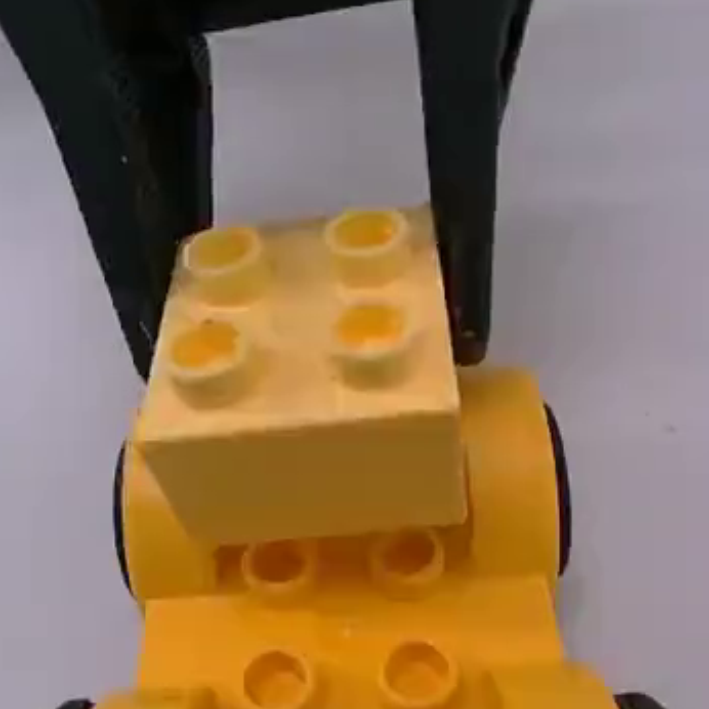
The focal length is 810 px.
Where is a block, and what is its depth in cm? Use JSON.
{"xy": [298, 414], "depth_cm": 8.0}
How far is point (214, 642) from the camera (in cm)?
9.5
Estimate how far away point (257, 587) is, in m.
0.096
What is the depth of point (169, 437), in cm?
8.0
